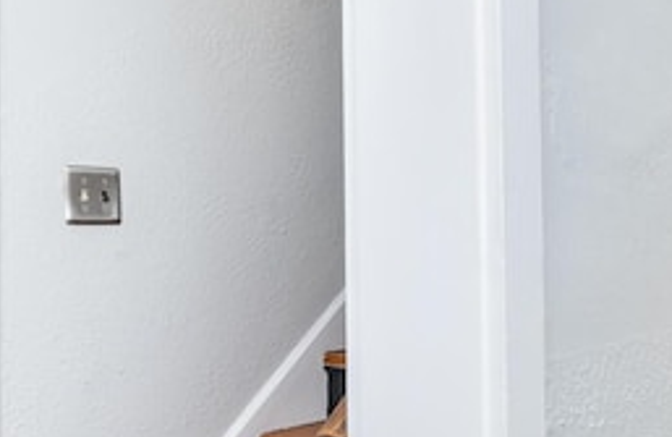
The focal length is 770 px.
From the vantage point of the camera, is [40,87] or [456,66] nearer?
[456,66]

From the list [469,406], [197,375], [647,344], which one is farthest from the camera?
[197,375]

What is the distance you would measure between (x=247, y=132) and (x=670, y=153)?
0.99 meters

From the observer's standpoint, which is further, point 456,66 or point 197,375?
point 197,375

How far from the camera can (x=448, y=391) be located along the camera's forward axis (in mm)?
689

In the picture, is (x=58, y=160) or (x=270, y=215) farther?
(x=270, y=215)

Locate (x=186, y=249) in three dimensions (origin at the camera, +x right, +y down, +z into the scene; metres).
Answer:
(-0.32, 0.07, 1.61)

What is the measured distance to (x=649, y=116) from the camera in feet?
3.16

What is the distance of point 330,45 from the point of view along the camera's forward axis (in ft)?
6.48

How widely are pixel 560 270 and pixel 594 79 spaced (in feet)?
0.74

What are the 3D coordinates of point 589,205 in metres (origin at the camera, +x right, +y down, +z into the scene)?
(0.27, -0.01, 0.83)

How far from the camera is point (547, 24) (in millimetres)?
767

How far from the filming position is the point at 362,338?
755 mm

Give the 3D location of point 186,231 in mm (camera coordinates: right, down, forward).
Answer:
(-317, 30, 1616)

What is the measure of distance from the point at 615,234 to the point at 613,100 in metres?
0.15

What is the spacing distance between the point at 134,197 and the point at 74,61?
0.91ft

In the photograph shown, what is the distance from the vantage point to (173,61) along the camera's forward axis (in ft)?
5.27

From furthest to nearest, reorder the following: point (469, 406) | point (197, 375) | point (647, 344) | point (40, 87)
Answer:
point (197, 375), point (40, 87), point (647, 344), point (469, 406)

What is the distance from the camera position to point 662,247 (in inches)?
38.6

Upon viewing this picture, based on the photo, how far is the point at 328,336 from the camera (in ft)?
6.39

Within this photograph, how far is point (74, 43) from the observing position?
1440mm

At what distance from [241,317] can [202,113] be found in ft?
1.52

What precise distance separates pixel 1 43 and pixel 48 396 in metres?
0.63
